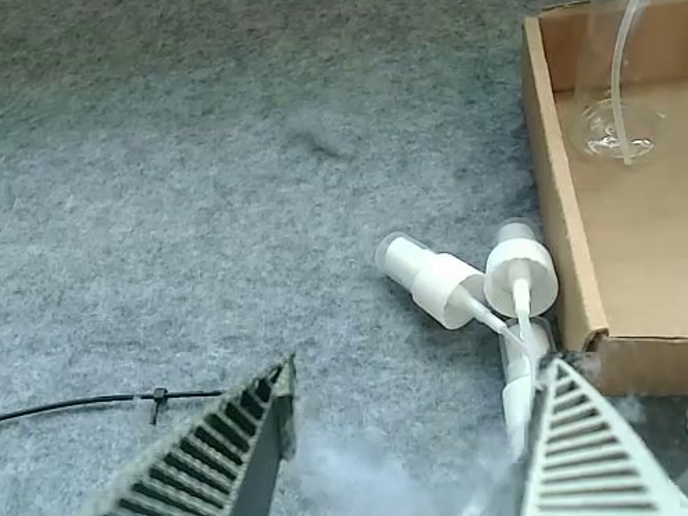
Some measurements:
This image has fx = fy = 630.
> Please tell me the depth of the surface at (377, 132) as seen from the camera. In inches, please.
About 11.9 in from the camera.
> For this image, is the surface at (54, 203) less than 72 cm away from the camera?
yes
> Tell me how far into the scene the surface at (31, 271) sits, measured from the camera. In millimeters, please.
284 mm or so.
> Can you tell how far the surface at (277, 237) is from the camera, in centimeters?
Its depth is about 27.3 cm.
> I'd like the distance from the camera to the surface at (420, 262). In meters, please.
The camera is 0.231 m from the surface at (420, 262).
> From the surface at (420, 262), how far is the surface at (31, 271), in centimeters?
18.0 cm or so.
